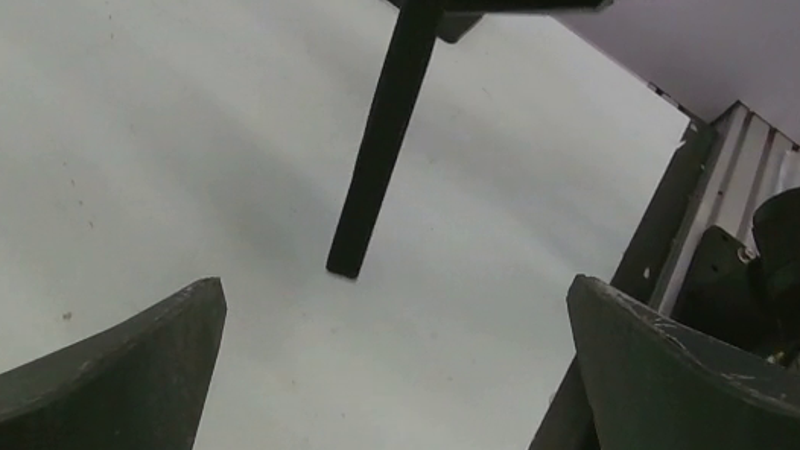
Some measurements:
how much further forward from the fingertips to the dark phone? 55 millimetres
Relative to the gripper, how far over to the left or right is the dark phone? left 4 millimetres
